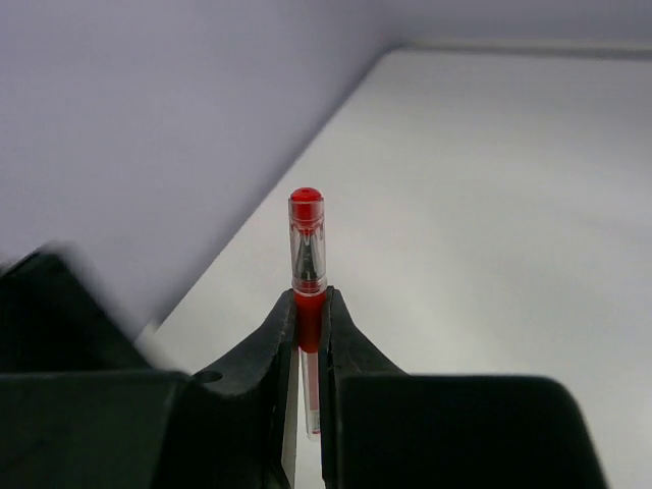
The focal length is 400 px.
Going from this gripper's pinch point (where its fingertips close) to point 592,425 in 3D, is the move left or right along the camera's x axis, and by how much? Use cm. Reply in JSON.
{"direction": "right", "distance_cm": 22.6}

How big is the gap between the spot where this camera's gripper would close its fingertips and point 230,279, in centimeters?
54.3

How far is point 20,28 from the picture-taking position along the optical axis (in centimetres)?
47.6

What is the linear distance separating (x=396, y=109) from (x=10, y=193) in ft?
1.912

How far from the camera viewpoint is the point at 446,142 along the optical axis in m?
0.590

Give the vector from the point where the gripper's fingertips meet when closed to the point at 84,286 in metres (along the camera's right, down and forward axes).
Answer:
(-0.132, 0.003, 0.075)

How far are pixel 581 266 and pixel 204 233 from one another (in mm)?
572

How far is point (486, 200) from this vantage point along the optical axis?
50.2 centimetres

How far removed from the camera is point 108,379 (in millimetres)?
34

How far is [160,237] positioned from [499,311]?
0.528 m

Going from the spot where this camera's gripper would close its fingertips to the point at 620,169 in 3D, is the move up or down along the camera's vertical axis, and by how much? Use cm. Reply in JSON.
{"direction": "up", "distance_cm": 10.5}

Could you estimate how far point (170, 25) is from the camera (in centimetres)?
57.3

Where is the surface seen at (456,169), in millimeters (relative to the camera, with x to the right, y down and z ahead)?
(177, -107, 553)

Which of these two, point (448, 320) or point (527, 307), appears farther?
point (448, 320)

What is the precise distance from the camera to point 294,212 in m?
0.109

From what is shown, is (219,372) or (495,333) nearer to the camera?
(219,372)

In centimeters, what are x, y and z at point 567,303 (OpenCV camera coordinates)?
(23.6, 5.5, 39.3)

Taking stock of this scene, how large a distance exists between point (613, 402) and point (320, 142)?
585mm

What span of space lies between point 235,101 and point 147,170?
18.5 centimetres

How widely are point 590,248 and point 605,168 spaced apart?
0.344 ft

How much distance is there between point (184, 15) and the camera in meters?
0.580

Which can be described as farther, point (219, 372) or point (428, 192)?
point (428, 192)

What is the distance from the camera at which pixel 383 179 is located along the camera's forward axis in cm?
61.3

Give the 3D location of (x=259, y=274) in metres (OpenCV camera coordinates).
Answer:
(-0.109, 0.043, 0.641)

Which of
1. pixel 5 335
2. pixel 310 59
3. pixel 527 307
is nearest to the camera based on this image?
pixel 5 335

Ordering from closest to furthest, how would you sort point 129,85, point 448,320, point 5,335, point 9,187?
1. point 5,335
2. point 448,320
3. point 9,187
4. point 129,85

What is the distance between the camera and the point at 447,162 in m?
0.567
